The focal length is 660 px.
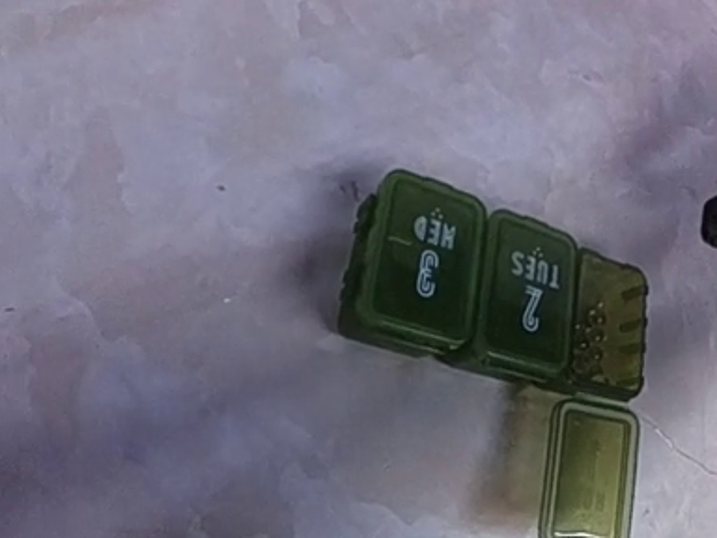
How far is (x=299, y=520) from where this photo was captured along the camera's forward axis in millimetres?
152

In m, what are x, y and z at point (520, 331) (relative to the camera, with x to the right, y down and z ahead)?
(0.039, 0.015, 0.158)

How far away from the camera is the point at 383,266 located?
5.90 inches

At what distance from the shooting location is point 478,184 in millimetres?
197

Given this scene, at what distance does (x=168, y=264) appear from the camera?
0.158 meters

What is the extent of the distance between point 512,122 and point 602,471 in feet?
0.373

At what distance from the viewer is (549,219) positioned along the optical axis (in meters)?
0.202

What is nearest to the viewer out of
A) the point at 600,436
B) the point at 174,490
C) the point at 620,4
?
the point at 174,490

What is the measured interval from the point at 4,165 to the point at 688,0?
295 millimetres

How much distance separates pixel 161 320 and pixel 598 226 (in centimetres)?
14.1

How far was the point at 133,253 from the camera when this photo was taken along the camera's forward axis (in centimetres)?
15.6

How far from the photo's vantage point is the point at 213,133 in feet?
0.562

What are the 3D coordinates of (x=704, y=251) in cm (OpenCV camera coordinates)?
(13.1, -0.7, 22.7)

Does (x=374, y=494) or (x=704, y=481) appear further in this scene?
(x=704, y=481)

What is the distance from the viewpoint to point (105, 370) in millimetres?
146

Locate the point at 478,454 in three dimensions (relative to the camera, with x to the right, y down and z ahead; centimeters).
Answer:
(3.2, 5.1, 17.2)

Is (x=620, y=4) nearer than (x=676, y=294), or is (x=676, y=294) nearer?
(x=676, y=294)

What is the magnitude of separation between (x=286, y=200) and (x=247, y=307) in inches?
1.21

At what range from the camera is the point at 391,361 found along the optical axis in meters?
0.171

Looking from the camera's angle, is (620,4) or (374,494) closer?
(374,494)

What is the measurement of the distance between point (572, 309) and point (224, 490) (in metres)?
0.099

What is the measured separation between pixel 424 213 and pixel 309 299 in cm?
3.7

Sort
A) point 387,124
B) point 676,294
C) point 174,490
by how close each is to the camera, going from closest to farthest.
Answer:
point 174,490, point 387,124, point 676,294
